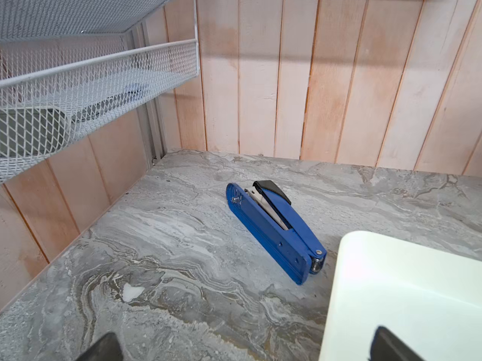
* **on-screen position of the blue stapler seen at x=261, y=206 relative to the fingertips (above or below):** above
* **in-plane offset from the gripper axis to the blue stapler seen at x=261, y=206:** 2 cm to the right; 6 cm down
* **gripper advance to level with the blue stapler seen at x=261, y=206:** 20 cm
